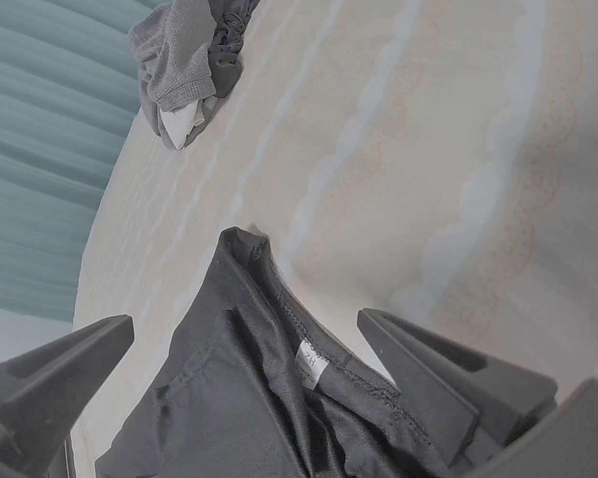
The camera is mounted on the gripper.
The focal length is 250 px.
Find the depth of the spot at [191, 361]. No need to be exact. Around 194 mm.
Find the depth of the spot at [263, 180]. No need to be exact. Around 186 mm.
Find the depth of the spot at [322, 199]. No need to be exact. Around 147 mm.
Find the depth of the spot at [288, 71]. No need to be exact. Around 191 mm.
Find the depth of the spot at [345, 236]. No need to be exact. Around 133 mm.
Find the depth of the spot at [53, 215]. No need to be exact. Around 1177 mm.
